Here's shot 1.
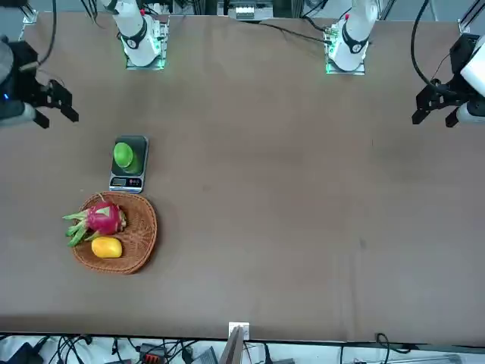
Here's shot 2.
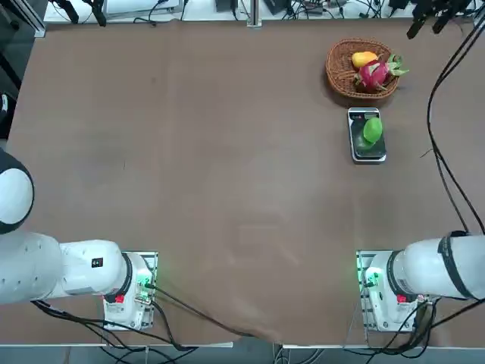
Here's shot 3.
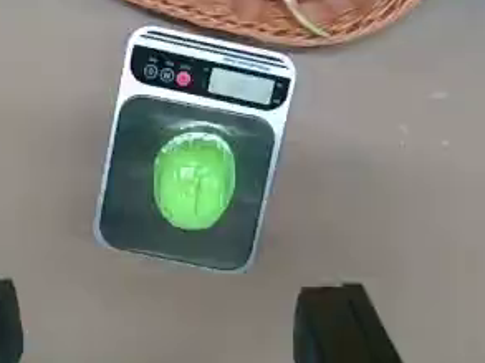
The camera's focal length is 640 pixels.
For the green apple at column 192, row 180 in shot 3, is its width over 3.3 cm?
yes
